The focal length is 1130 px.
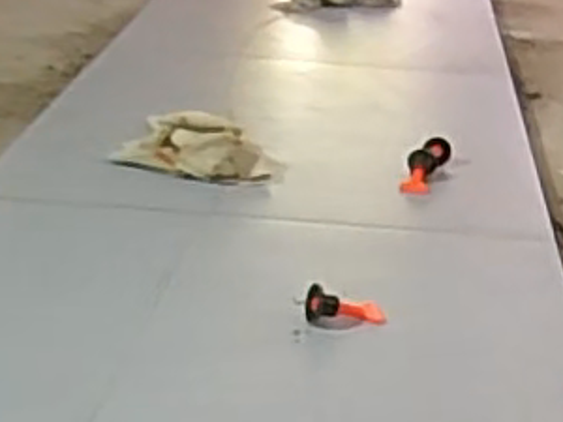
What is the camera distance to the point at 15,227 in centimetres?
107.4

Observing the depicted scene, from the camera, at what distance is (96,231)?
3.536 feet

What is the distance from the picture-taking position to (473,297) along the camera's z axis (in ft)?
3.303

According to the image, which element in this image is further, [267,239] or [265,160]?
[265,160]

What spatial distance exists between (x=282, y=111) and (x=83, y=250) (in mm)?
451

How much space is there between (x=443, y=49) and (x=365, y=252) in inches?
31.37

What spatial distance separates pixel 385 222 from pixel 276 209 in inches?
4.43

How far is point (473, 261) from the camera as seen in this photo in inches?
42.25

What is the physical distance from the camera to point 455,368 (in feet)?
2.915

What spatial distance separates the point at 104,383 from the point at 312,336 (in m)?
0.178

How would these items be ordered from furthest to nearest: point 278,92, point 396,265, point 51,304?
point 278,92, point 396,265, point 51,304

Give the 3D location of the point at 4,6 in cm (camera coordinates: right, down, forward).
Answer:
(-47.9, -35.2, 202.8)

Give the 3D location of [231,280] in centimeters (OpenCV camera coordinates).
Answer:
(-4.3, 6.1, 98.4)

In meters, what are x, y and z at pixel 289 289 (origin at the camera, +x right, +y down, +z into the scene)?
(0.008, 0.068, 0.966)

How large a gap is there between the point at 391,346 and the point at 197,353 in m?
0.158

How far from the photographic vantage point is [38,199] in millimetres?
1142

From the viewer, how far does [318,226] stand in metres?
1.115

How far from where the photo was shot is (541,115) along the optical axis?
5.126 feet

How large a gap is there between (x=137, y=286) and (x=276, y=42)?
2.903 feet

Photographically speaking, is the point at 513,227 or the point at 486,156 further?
the point at 486,156

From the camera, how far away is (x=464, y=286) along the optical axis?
1.025m

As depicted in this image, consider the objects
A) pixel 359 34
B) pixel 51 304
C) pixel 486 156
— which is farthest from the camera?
pixel 359 34

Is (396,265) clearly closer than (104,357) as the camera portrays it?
No
